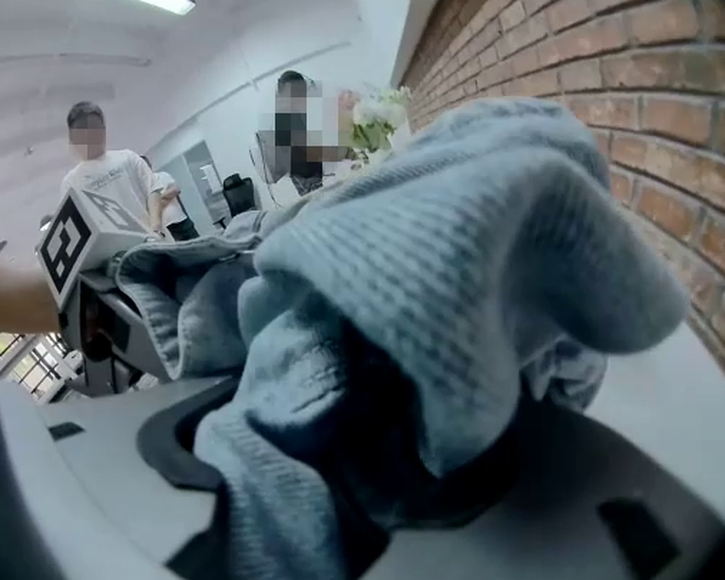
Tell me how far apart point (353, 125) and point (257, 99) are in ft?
8.71

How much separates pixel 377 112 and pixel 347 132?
84mm

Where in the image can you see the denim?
(449, 261)

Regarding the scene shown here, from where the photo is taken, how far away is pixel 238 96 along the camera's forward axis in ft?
5.72

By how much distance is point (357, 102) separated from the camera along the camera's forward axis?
366mm

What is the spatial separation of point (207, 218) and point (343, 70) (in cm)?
300.3

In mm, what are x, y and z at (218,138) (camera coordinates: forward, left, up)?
(2054, 1863, 2016)

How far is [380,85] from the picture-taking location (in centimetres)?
176.1

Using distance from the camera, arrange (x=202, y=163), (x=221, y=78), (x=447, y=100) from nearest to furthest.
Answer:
1. (x=447, y=100)
2. (x=221, y=78)
3. (x=202, y=163)

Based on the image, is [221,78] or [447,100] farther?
[221,78]

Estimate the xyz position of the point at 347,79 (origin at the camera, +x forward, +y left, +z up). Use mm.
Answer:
(1715, 72, 2259)

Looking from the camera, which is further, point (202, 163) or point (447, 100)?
point (202, 163)

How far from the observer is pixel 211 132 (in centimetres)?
199.0

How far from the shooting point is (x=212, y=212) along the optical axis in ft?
9.38

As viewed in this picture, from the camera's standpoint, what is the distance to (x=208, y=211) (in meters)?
2.84

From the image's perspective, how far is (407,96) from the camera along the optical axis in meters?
0.34

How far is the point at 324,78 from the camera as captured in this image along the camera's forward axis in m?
1.70

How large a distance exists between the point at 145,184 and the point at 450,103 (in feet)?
5.20
